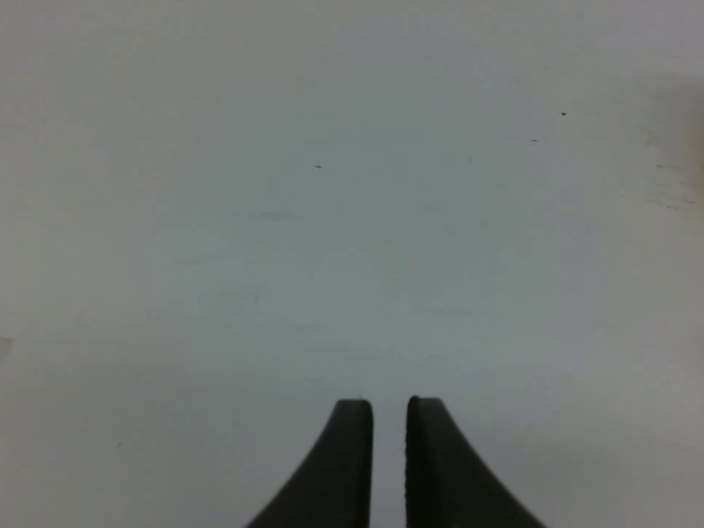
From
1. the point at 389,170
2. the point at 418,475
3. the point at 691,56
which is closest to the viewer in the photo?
the point at 418,475

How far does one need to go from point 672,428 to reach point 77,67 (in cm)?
38.1

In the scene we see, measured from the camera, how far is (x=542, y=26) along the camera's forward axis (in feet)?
1.82

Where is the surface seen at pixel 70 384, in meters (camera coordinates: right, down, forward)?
(-0.104, 0.045, 0.248)

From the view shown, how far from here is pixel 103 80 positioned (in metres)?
0.40

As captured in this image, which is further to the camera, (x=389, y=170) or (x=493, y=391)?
(x=389, y=170)

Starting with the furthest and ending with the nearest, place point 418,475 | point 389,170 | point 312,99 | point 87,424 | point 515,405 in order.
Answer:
point 312,99 > point 389,170 > point 515,405 > point 87,424 > point 418,475

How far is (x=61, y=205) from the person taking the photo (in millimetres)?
319

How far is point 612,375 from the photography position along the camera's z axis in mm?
282

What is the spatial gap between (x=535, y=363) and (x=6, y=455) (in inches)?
8.03

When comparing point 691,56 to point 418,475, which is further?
point 691,56

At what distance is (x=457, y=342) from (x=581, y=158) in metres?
0.19

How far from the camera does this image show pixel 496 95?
454mm

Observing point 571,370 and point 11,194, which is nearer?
point 571,370

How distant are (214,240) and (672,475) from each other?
0.22 meters

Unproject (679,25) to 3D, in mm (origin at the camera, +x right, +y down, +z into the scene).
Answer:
(297, -216, 600)

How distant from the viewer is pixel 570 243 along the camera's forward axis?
0.35 meters

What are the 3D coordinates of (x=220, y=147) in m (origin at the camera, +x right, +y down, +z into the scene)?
(-0.073, -0.065, 0.370)

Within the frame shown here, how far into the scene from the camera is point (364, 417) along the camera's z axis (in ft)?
0.35

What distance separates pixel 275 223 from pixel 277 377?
0.309ft

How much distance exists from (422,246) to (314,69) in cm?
18.0

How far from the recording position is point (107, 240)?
0.31 m

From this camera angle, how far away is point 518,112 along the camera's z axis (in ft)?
1.45
